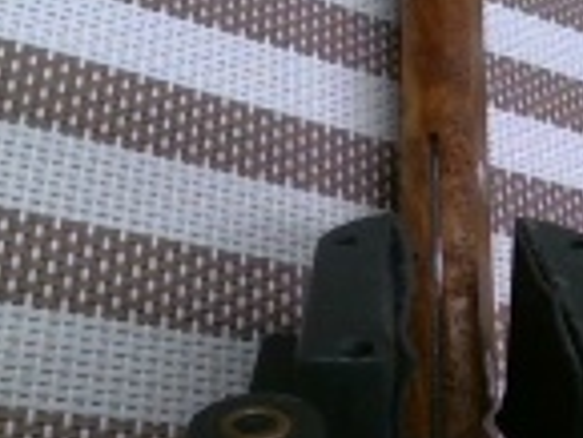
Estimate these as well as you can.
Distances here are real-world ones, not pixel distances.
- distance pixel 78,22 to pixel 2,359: 5 centimetres
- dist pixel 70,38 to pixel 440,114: 5 centimetres
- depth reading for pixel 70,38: 12 centimetres
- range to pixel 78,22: 12 centimetres
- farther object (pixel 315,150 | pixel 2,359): Pixel 315,150
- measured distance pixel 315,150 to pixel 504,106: 4 centimetres
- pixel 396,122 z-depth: 13 centimetres
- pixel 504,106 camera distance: 14 centimetres
